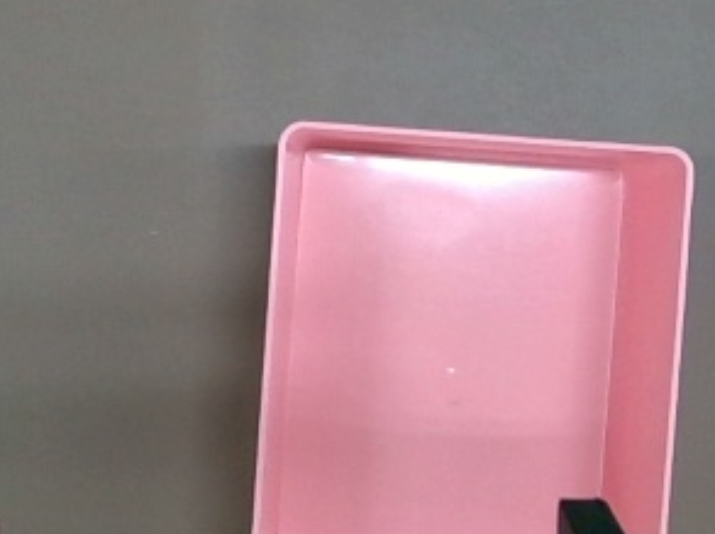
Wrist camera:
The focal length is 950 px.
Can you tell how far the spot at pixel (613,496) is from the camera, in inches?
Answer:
I'd estimate 25.6 inches.
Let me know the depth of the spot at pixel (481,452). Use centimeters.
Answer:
66.2 centimeters, roughly.
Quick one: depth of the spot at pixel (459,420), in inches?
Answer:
Estimated at 25.9 inches.
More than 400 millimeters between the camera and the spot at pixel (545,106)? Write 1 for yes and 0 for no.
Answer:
1
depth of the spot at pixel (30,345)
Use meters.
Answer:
0.650 meters.
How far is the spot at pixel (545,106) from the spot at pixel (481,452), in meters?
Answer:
0.240 meters
